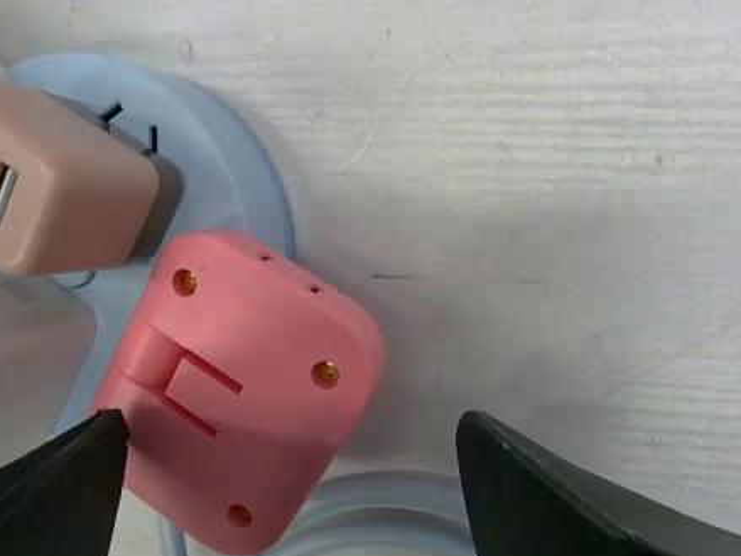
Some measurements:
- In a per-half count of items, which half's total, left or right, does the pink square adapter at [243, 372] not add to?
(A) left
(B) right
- (B) right
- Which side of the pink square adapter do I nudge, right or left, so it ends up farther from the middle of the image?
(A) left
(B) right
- (B) right
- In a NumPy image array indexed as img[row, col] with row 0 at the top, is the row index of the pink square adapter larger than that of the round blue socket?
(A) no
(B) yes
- (B) yes
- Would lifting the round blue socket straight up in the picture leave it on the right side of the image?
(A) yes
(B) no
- (B) no
